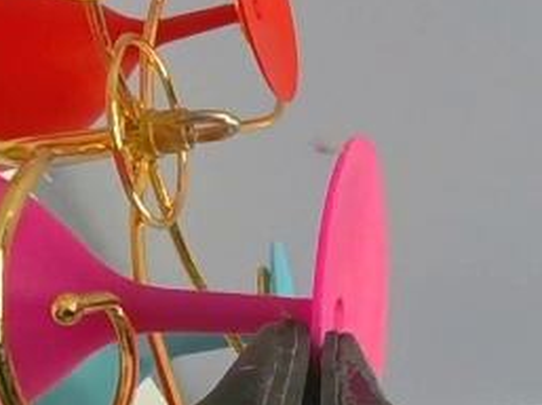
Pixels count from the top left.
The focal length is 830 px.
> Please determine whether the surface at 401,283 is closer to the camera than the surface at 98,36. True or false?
False.
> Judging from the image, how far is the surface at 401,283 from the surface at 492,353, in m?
0.164
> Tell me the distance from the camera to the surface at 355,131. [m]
0.771
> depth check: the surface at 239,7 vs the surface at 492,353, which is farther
surface at 492,353
